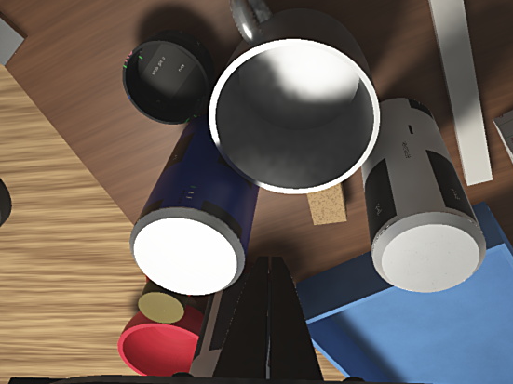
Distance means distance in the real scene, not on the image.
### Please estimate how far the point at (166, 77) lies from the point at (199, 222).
12.9 centimetres

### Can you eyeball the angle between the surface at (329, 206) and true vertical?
90 deg

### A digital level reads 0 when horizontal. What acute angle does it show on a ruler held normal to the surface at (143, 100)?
3 deg

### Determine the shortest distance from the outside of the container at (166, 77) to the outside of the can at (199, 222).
0.7 centimetres

